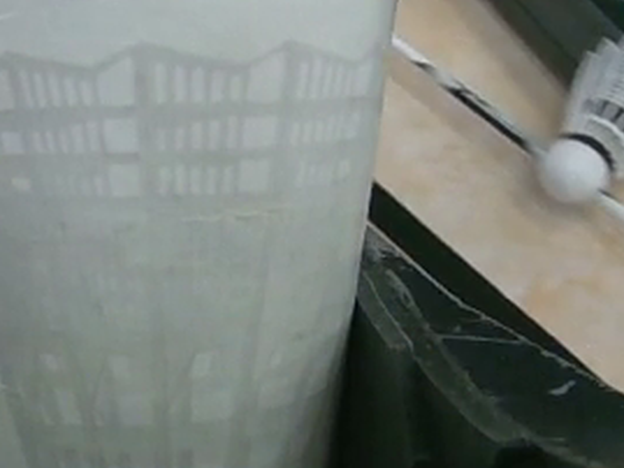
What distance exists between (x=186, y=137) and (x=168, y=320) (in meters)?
0.017

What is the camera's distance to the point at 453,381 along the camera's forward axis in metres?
0.089

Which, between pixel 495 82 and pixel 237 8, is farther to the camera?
pixel 495 82

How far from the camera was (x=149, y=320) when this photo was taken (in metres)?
0.091

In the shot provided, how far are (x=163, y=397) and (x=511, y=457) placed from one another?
34 millimetres

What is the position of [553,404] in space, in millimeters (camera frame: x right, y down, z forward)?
(18, 13, 86)

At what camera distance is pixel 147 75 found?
8.2cm

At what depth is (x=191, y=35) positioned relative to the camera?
0.266 ft

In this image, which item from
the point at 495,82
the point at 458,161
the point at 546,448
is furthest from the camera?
the point at 495,82

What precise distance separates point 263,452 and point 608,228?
393 mm

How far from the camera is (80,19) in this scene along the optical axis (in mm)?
79

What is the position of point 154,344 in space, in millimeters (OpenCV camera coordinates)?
(-15, 10, 92)

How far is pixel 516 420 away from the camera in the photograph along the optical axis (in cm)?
8.2

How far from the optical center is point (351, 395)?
0.361 feet

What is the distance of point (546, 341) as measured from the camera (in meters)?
0.424

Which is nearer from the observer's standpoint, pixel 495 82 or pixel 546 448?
pixel 546 448

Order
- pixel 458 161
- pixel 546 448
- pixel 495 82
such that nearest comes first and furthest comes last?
pixel 546 448 < pixel 458 161 < pixel 495 82

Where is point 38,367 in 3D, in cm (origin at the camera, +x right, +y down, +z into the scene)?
(-2.6, 1.2, 9.2)

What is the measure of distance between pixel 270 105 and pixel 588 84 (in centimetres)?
40.5

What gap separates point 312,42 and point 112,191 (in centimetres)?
2.2

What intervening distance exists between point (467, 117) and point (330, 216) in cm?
42.2

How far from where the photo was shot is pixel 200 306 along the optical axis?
0.092 m
